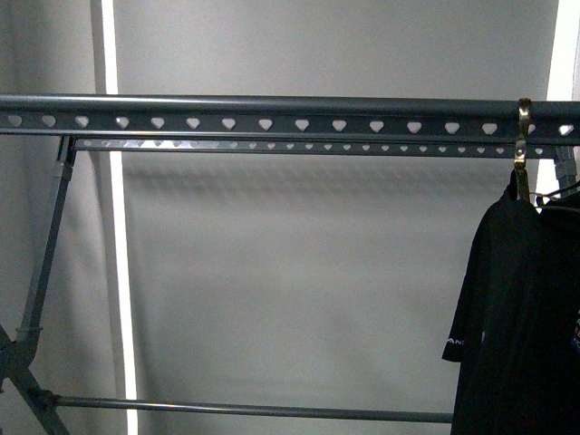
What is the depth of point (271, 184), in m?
1.26
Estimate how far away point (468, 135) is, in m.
0.53
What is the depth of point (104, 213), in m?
1.25
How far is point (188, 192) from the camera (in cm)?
126.0
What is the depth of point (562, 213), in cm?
66.9
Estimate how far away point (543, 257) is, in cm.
66.0
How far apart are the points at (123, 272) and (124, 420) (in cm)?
62.2
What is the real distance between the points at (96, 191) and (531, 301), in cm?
124.3
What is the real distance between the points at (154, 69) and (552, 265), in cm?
125.1
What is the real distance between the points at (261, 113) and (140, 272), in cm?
100.8
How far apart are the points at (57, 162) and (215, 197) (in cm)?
49.4
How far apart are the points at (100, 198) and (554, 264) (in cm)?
128.4
